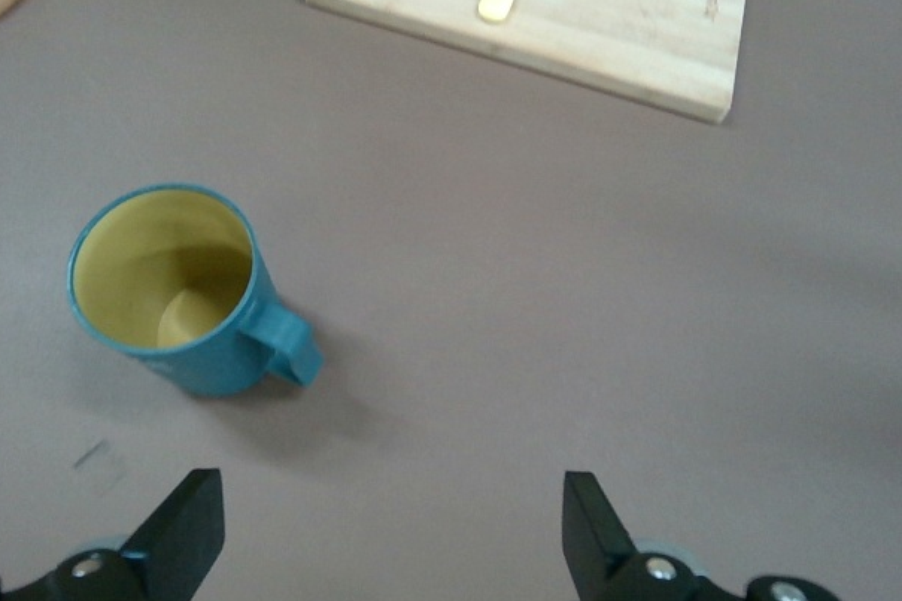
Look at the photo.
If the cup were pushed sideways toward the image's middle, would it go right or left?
right
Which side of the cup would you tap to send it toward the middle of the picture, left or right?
left
